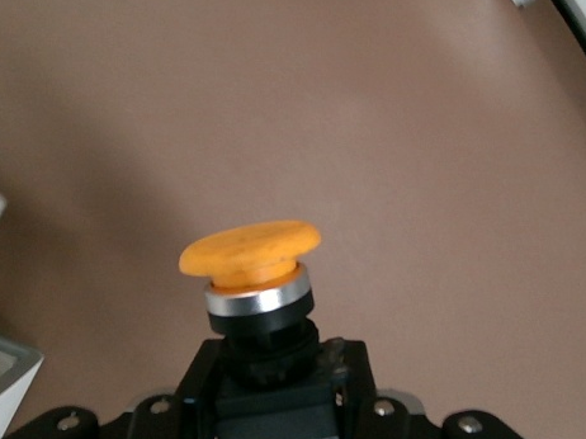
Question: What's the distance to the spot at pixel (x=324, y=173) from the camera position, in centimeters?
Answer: 47.2 centimeters

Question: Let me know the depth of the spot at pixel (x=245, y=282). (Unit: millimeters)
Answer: 135 millimeters

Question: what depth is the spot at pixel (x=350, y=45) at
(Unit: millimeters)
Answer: 469 millimeters

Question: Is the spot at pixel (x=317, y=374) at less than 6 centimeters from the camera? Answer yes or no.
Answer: no

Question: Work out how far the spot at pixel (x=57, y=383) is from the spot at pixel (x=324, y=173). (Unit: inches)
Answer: 12.1 inches

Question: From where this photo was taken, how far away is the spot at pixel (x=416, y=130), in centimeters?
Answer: 48.0 centimeters

